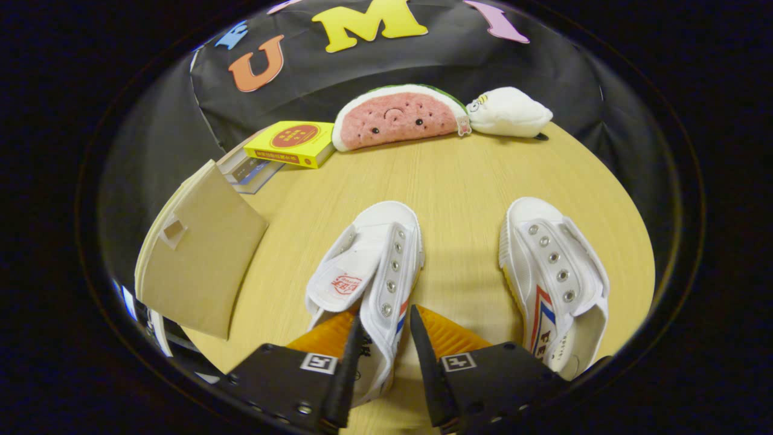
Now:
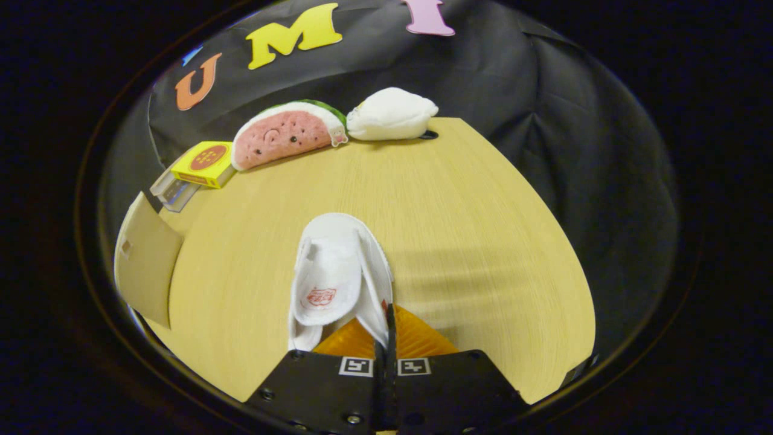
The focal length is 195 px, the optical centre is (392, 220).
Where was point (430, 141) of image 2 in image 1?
[546, 142]
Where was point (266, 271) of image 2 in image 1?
[450, 262]
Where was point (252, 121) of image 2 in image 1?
[363, 98]
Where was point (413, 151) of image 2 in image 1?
[535, 150]
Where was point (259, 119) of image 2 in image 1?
[375, 96]
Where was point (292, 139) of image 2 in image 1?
[418, 121]
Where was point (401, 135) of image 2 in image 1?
[524, 133]
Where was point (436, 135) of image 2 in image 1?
[546, 138]
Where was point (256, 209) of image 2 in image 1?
[394, 190]
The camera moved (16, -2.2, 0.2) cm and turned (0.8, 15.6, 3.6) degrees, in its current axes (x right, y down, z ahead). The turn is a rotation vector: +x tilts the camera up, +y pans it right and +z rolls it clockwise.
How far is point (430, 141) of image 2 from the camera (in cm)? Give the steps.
Same point in image 1: (546, 142)
Lens distortion: too large to triangulate
Estimated depth ≈ 40.3 cm
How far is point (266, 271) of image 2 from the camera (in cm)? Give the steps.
Same point in image 1: (450, 262)
Lens distortion: too large to triangulate
Estimated depth ≈ 18.9 cm
